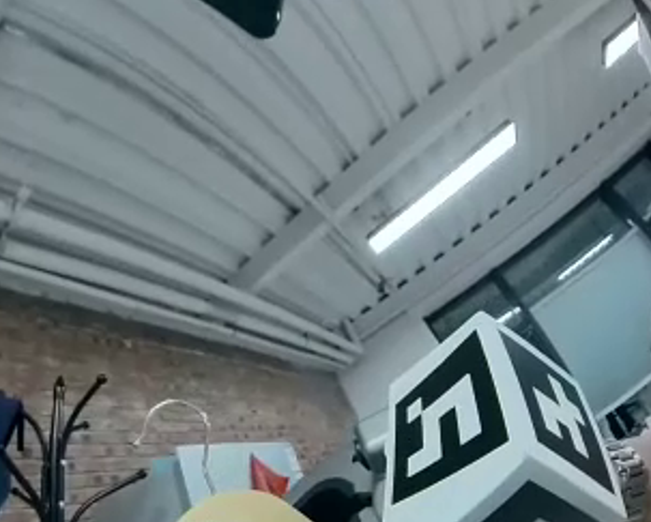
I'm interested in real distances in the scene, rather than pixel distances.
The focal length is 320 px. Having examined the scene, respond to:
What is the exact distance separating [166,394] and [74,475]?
0.71 metres

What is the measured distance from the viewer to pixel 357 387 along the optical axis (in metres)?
3.77

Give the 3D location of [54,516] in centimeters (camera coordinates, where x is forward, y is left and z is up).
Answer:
(32.5, 47.7, -45.6)

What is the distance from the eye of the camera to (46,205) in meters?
1.27

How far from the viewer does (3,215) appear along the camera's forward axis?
0.84m

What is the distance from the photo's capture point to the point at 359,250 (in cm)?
286.4

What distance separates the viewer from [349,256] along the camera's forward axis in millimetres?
3058

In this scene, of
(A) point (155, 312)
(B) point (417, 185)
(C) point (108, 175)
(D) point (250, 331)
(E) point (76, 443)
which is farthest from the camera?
(B) point (417, 185)

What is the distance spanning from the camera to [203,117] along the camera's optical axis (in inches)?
60.58

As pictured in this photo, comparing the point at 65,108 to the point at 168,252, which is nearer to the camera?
the point at 65,108

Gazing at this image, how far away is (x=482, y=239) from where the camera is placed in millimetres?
3798

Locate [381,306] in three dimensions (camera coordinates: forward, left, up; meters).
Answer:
(3.976, -0.660, -0.507)

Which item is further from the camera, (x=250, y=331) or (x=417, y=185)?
(x=417, y=185)

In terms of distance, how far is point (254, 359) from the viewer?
2503 millimetres

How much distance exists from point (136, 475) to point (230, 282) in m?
1.93

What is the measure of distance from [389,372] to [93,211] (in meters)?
3.36

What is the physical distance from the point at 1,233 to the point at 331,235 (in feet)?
7.27

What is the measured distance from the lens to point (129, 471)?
3.045ft

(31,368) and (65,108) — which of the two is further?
(65,108)

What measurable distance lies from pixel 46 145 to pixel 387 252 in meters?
2.90

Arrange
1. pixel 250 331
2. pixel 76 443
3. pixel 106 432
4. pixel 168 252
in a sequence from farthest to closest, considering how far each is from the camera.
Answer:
pixel 250 331 > pixel 168 252 > pixel 106 432 > pixel 76 443

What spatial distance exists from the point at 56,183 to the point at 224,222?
39.90 inches

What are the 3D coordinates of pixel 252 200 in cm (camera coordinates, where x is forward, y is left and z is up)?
(206.3, 43.3, 38.4)
